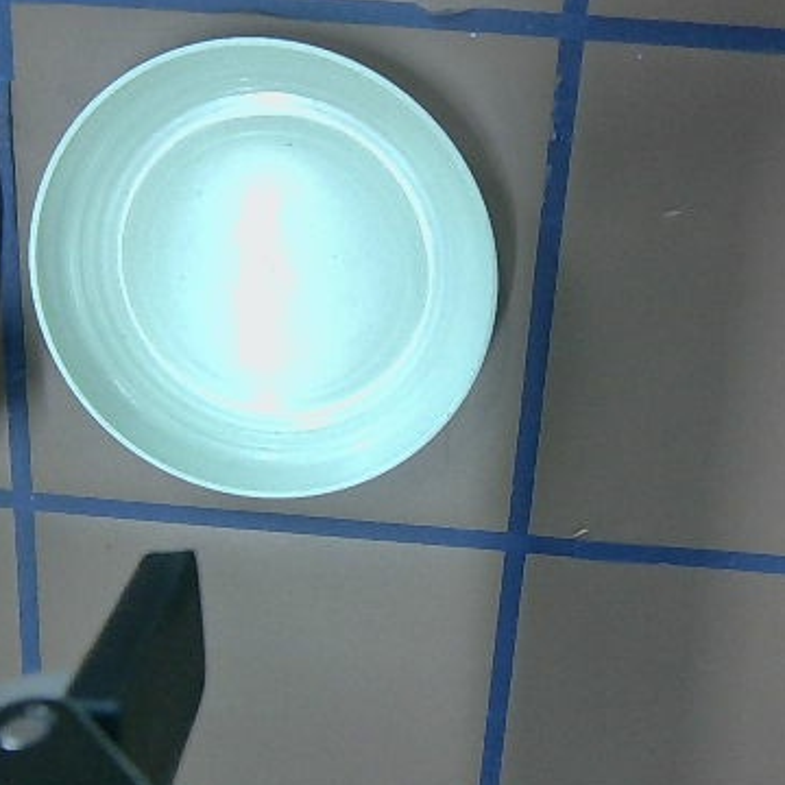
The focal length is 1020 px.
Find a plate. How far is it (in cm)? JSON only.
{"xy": [262, 254], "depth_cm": 44.0}
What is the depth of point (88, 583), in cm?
50.1
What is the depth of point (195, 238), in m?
0.438
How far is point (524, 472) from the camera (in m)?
0.472
